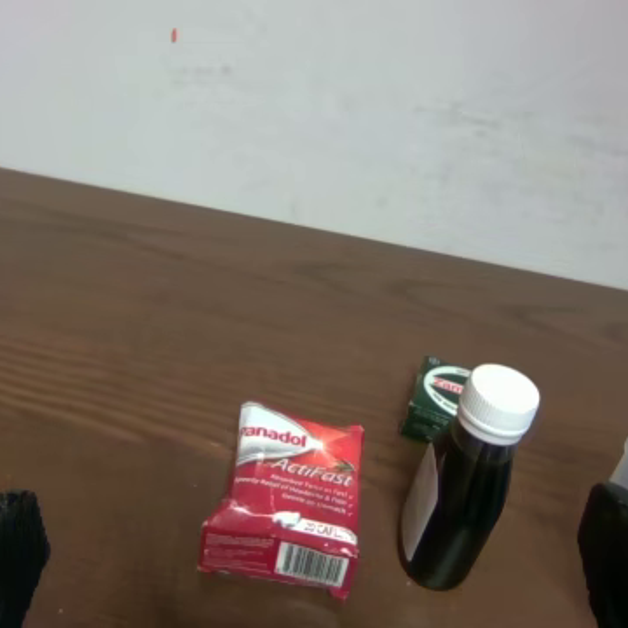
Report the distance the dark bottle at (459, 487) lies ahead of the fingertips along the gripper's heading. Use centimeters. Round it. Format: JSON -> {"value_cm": 11}
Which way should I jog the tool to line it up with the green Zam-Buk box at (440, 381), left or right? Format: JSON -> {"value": "right"}
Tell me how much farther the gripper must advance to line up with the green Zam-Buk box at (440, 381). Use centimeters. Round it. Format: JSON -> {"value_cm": 25}
